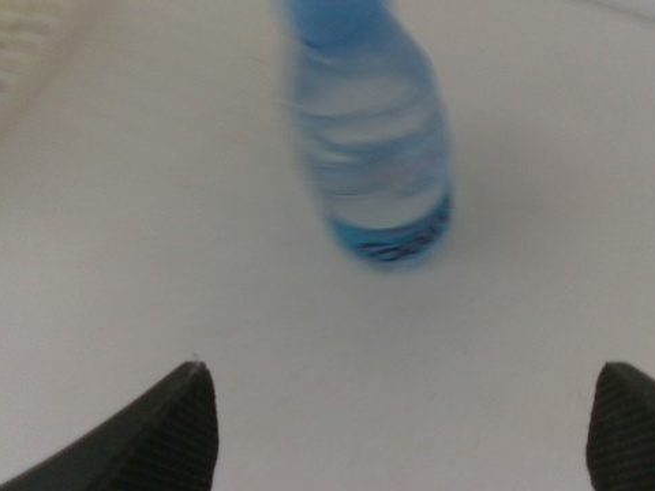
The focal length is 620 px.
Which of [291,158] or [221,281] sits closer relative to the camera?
[221,281]

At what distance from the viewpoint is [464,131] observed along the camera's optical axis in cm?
34.8

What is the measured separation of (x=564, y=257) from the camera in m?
0.31

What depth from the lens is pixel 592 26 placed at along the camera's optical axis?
36.6 centimetres

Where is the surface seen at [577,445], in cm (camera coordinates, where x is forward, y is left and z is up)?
(27.5, -11.3, -9.1)

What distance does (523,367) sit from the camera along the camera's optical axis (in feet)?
0.95

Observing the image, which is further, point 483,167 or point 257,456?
point 483,167

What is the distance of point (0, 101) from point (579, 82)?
34.8 centimetres

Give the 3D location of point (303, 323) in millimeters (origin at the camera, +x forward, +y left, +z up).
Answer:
(314, 12, -40)

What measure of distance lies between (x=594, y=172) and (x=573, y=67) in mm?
71

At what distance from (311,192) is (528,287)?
12.7 cm

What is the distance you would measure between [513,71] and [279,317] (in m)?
0.20

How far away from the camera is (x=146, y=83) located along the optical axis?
1.287 feet

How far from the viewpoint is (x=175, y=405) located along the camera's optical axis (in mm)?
99

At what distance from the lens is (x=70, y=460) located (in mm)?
83

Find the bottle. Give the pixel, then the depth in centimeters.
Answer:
(375, 150), 22.3 centimeters

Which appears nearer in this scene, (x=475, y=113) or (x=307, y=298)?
(x=307, y=298)

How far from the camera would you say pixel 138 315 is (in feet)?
1.08
